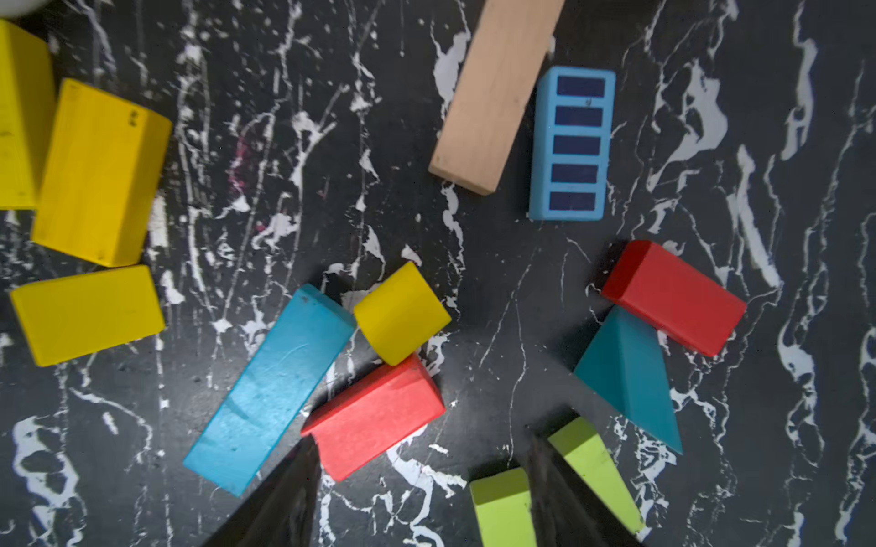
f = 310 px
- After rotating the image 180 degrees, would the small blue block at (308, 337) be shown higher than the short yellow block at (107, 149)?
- Yes
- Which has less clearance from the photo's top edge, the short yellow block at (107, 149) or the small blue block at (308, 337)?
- The short yellow block
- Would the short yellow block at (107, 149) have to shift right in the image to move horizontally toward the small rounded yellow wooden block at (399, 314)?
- Yes
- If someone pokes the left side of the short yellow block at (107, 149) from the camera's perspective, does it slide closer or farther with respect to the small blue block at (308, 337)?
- Closer
